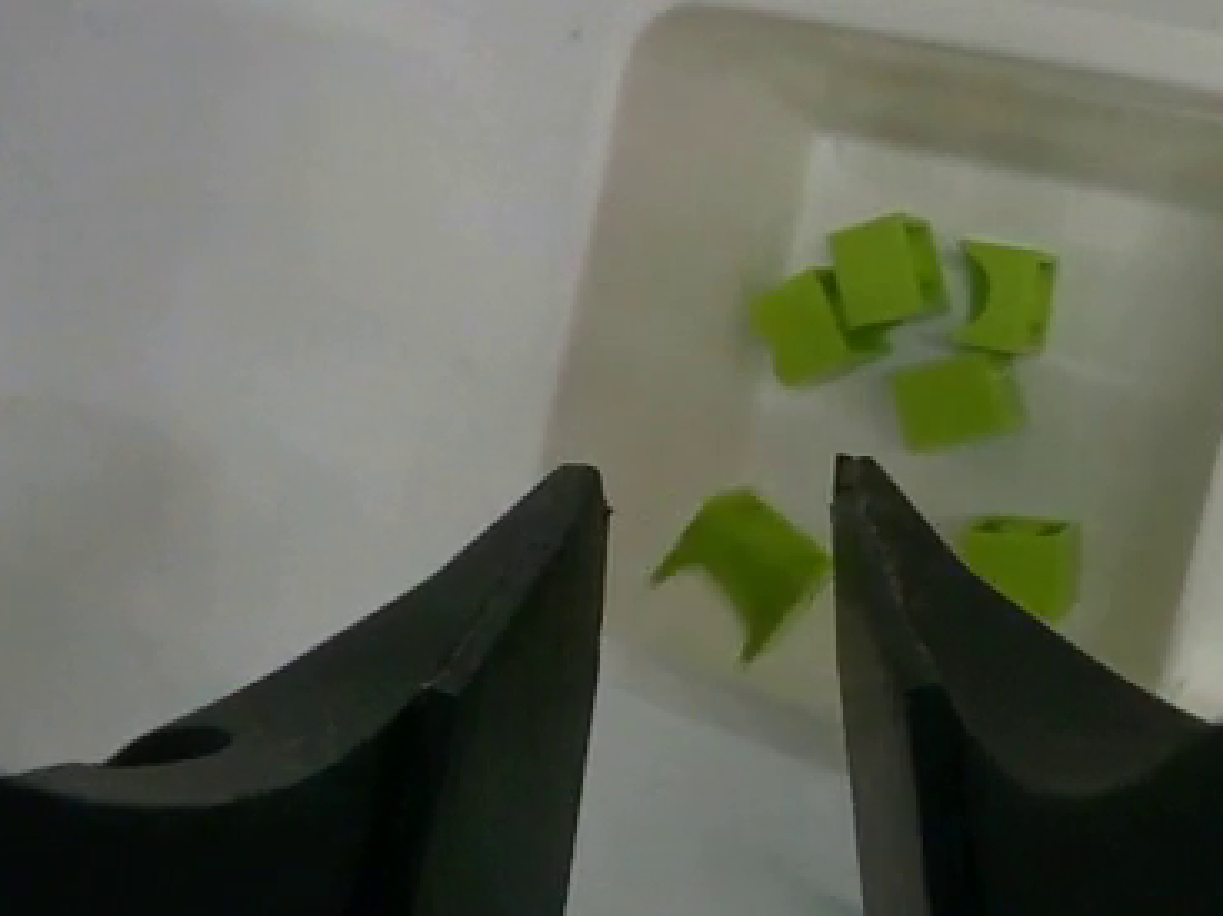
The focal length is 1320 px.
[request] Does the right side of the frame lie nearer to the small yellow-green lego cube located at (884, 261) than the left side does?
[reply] Yes.
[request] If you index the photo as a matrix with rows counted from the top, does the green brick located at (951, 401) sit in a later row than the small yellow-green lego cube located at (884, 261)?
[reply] Yes.
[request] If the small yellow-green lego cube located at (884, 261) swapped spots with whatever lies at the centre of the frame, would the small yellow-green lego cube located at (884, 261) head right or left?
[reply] Left.
